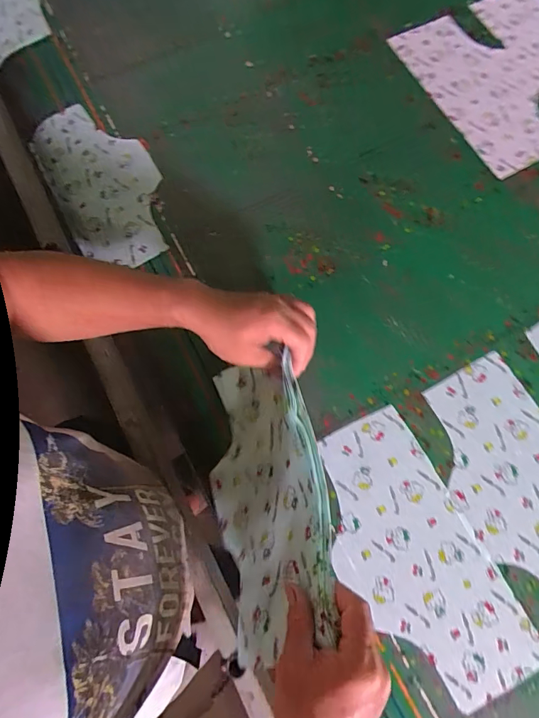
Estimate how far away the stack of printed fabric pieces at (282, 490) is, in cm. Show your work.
Edges: (225, 369), (272, 669)
Physical size ≈ 33.9 cm
Apparent size = √((272 − 225)² + (669 − 369)²) = 304 px
Focal length ≈ 430 px
Depth = focal length × physical size ÷ apparent size = 430 × 33.9 ÷ 304 = 48.0 cm
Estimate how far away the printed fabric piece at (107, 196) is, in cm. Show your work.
Edges: (68, 107), (144, 263)
Physical size ≈ 28.2 cm
Apparent size = √((144 − 68)² + (263 − 107)²) = 174 px
Depth = focal length × physical size ÷ apparent size = 430 × 28.2 ÷ 174 = 69.7 cm
